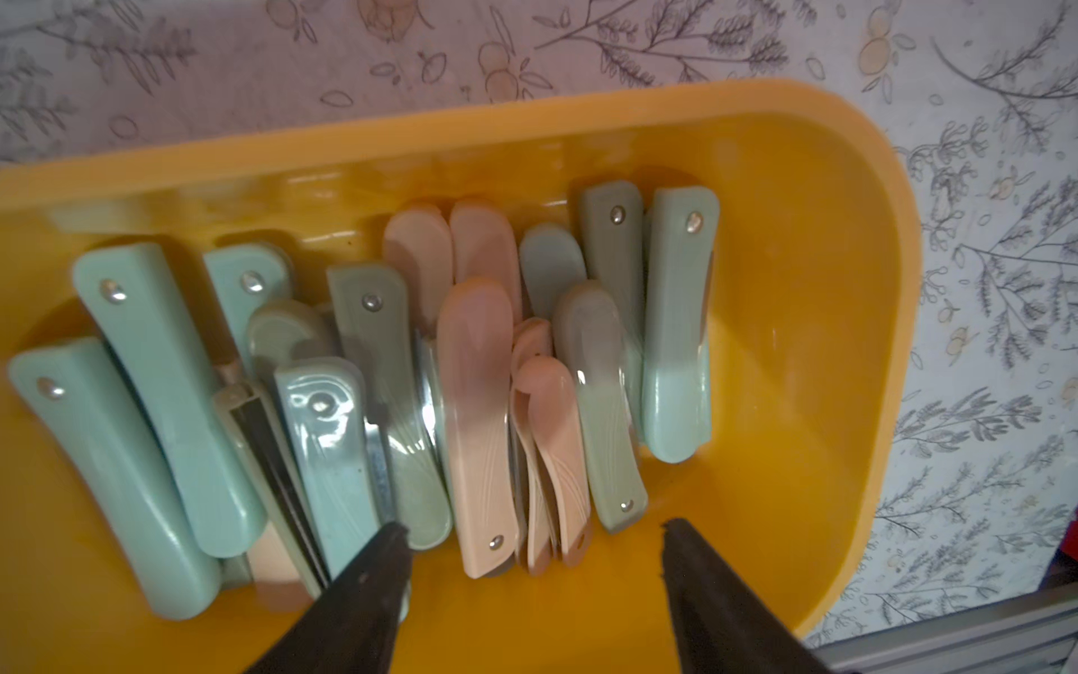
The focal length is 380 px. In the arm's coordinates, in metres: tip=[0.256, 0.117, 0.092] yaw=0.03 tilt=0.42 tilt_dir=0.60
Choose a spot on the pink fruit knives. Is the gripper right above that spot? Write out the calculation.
Pink fruit knives: at (475, 409)
Where the gripper would land: (495, 464)
Error right in the picture ~ -0.006 m
Error up in the picture ~ 0.020 m
Picture right, in the arm's axes = (cos(yaw), sin(yaw)) = (cos(0.03), sin(0.03)) = (1.000, 0.030)
Picture up, in the arm's axes = (-sin(yaw), cos(yaw)) = (-0.030, 1.000)
Move = error right * picture right + error up * picture up = -0.006 * (1.000, 0.030) + 0.020 * (-0.030, 1.000) = (-0.007, 0.020) m
Goal = tip + move = (0.256, 0.117) + (-0.007, 0.020) = (0.249, 0.137) m
Length of the move = sqrt((-0.007)**2 + 0.020**2) = 0.021 m
Lined up (within 0.02 m)? 0.021 >= 0.02, so no
